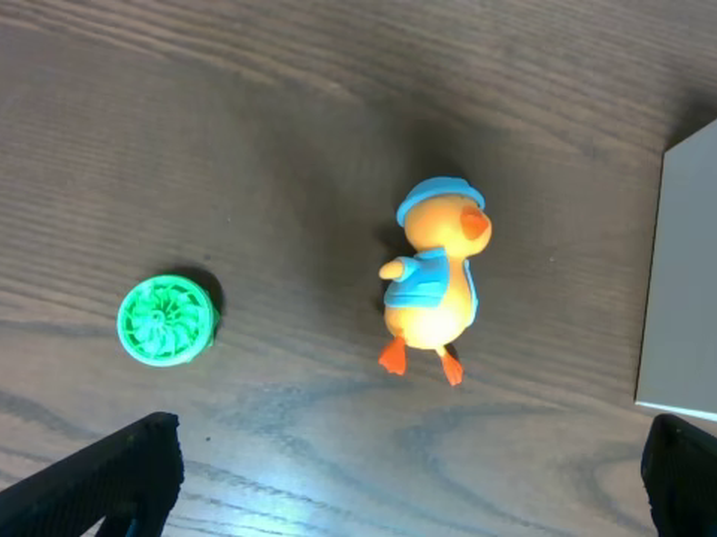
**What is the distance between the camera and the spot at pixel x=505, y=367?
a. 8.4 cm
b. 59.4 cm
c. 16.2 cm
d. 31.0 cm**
d

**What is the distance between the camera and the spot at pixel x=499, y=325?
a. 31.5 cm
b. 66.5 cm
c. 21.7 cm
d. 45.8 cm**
a

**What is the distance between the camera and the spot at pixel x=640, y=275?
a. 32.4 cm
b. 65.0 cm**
a

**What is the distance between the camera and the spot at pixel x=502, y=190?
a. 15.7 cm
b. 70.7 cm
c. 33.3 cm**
c

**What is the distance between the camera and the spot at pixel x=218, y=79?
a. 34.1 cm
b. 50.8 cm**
a

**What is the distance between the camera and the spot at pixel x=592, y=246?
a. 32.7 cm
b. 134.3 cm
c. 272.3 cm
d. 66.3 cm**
a

